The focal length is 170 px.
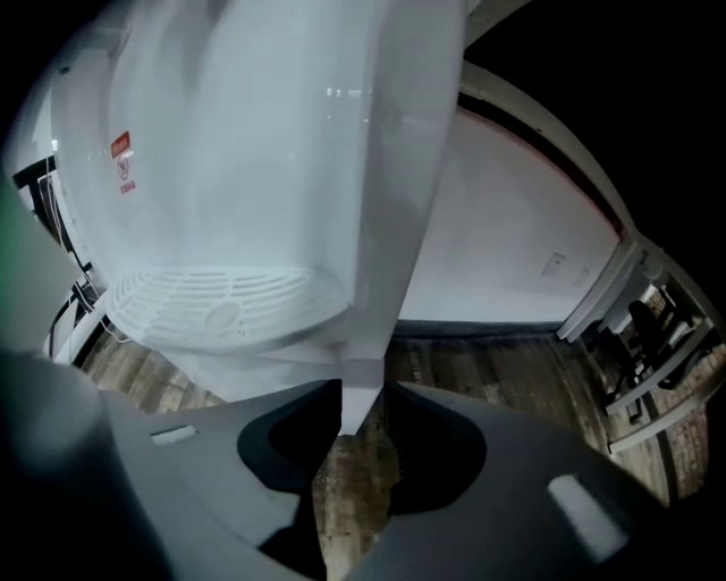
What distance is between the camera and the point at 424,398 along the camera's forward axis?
2.94 inches

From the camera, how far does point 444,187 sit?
29.0 cm

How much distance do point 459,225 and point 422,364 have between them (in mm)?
424

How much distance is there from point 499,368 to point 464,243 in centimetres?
48.8

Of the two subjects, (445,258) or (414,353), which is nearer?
(445,258)

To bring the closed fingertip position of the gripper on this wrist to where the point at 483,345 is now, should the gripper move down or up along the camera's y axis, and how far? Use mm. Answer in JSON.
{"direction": "down", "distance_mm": 158}

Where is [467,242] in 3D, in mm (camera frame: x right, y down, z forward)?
(243, -114, 360)

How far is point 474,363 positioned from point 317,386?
24.52 inches

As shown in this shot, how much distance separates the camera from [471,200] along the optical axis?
30.0 centimetres

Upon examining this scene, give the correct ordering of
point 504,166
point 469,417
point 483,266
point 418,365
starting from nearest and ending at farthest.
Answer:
point 469,417
point 504,166
point 483,266
point 418,365

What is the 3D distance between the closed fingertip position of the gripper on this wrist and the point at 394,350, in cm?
47.6

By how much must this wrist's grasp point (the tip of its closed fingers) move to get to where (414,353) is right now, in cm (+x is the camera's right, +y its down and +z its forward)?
(17.4, 15.7, 43.4)

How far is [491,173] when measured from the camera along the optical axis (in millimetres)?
260

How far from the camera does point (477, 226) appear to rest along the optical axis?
0.34m

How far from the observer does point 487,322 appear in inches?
21.22

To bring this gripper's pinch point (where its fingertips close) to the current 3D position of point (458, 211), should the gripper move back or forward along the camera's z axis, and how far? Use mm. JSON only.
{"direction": "forward", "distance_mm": 212}

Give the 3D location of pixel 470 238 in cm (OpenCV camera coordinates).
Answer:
(24.6, -12.1, 35.4)

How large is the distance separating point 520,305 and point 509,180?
444 mm

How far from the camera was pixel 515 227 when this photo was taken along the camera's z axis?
1.069 feet

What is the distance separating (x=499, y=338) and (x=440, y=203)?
618 mm

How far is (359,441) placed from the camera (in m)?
0.34

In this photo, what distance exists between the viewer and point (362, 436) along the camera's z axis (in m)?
0.35

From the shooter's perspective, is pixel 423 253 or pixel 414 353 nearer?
pixel 423 253

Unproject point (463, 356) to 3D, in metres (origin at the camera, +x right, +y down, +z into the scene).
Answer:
(0.349, 0.234, 0.534)

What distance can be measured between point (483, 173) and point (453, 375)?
22.01 inches

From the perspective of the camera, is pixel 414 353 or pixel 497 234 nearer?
pixel 497 234

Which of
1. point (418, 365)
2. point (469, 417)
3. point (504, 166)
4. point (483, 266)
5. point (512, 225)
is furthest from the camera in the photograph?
point (418, 365)
